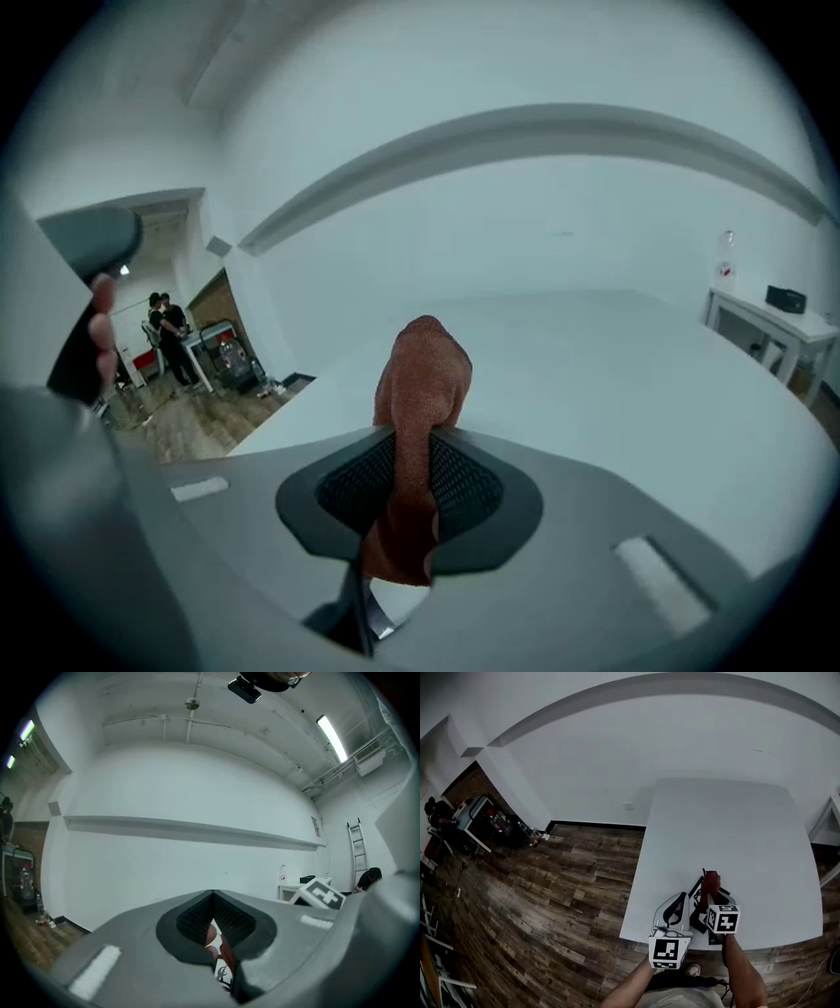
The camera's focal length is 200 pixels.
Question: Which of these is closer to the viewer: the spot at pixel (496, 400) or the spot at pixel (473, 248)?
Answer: spot at pixel (496, 400)

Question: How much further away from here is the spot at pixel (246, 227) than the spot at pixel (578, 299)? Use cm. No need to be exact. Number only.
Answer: 52

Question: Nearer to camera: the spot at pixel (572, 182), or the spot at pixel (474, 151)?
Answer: spot at pixel (572, 182)

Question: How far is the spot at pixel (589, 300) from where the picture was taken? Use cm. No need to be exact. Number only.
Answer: 56

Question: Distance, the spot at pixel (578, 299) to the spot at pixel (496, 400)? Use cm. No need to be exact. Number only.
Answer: 59

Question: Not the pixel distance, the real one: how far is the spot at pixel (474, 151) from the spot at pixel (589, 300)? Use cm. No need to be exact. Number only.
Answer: 73

